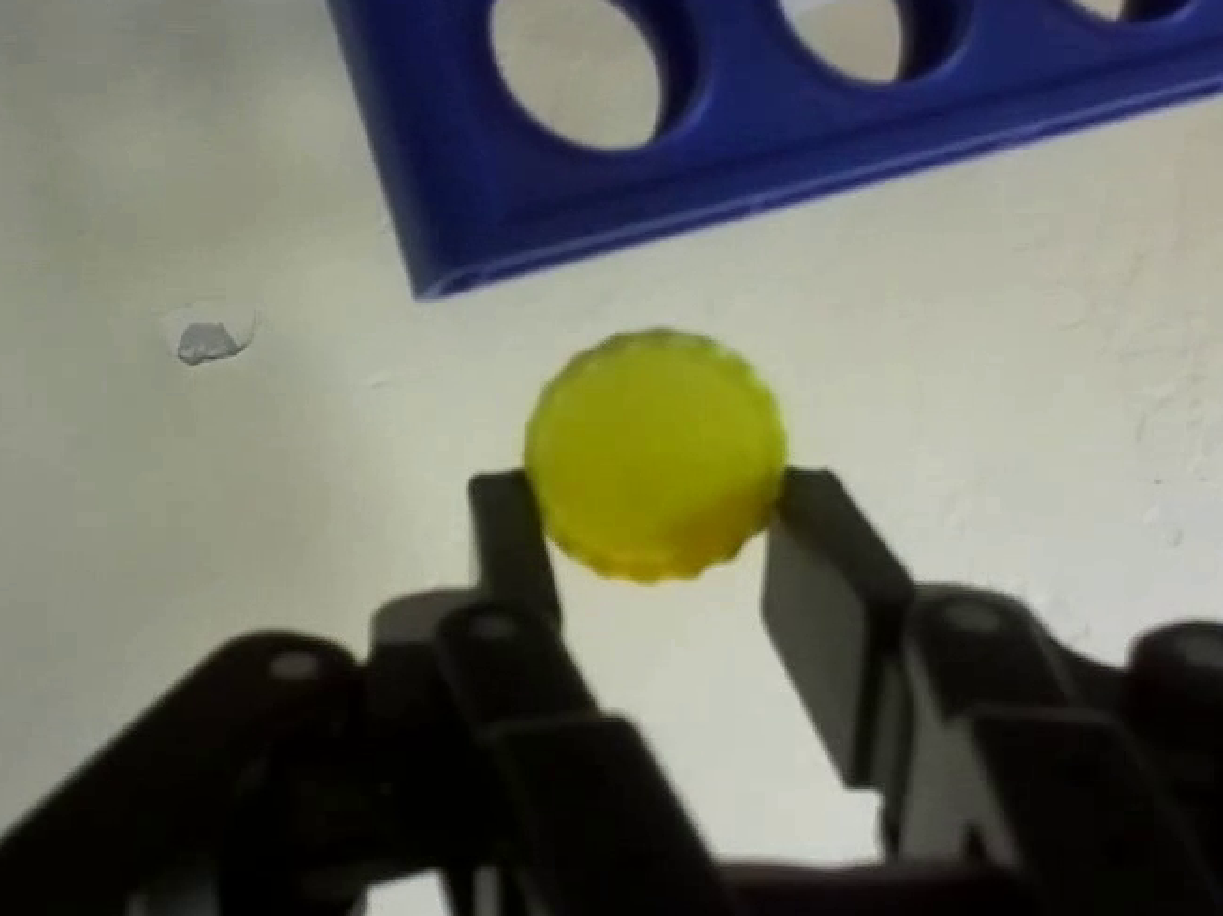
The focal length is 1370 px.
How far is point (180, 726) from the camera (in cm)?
10.9
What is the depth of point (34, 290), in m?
0.285
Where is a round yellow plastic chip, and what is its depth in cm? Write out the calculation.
Pixel: (651, 445)
Endpoints: (535, 497), (779, 413)
Size in pixels = sqrt((779 - 535)^2 + (497 - 413)^2) = 258 px
True size: about 3.0 cm
Depth = focal length * true size / size in pixels = 1370 * 3.0 / 258 = 15.9 cm
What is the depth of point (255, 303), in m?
0.299
